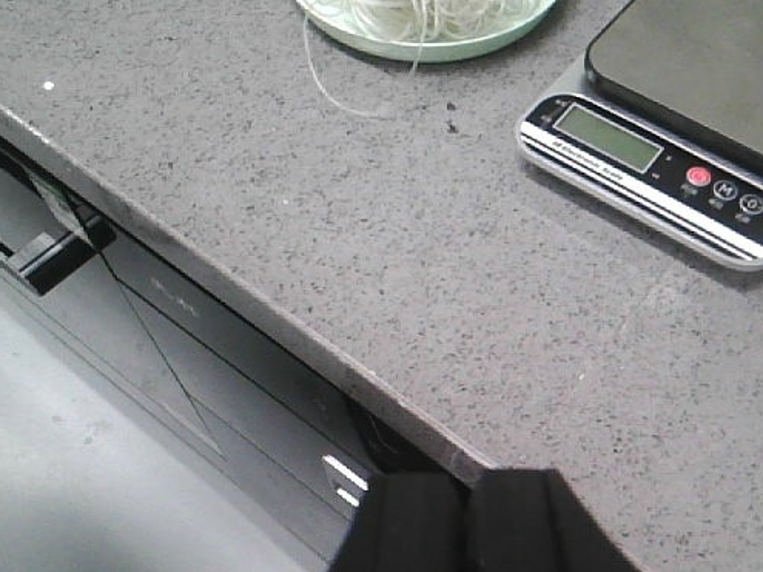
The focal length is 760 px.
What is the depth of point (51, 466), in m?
1.187
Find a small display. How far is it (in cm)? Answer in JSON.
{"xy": [628, 148], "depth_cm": 39.1}
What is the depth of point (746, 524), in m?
0.314
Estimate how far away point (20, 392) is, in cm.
125.1
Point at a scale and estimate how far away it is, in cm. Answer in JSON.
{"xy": [709, 114], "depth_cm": 38.7}
